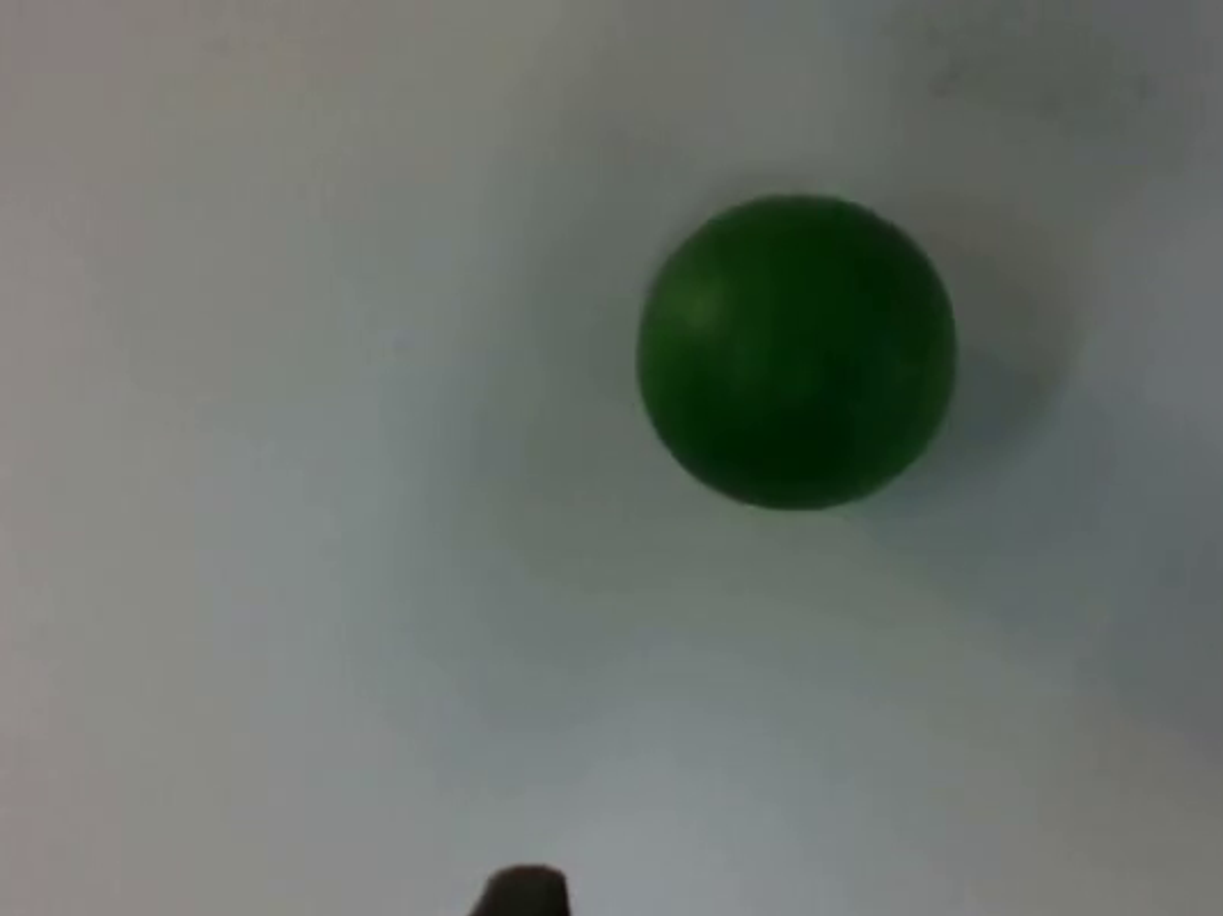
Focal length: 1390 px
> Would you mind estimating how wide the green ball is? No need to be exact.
approximately 0.04 metres
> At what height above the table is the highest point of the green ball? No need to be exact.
approximately 0.04 metres
